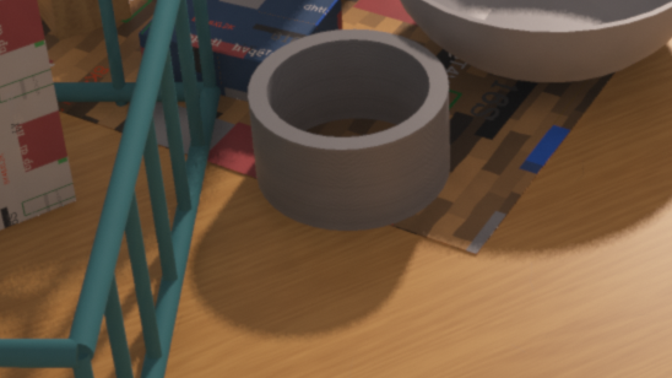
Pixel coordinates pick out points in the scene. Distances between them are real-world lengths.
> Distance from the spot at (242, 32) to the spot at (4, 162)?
15.0 cm
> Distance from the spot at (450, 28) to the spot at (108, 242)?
25.8 cm
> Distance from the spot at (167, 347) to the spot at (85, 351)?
14.1 cm
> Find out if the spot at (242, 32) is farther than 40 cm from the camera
yes
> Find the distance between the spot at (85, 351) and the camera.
59.7 cm
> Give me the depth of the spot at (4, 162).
79.4 cm
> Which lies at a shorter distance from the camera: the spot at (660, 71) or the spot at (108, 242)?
the spot at (108, 242)
